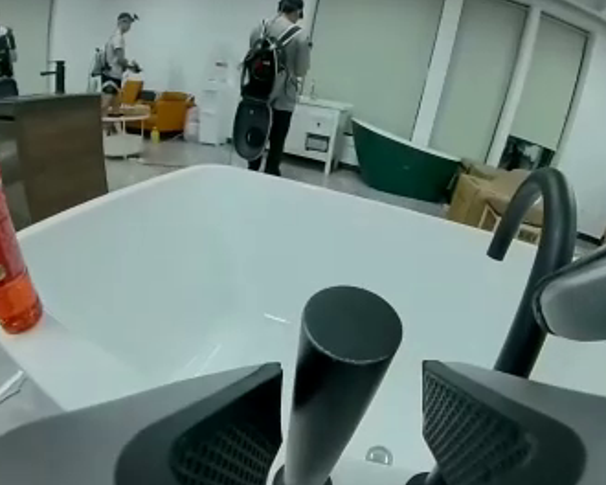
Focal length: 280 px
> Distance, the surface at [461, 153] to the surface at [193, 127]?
3.6m
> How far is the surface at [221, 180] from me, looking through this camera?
0.9m
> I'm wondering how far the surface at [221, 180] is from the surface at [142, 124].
2.9m
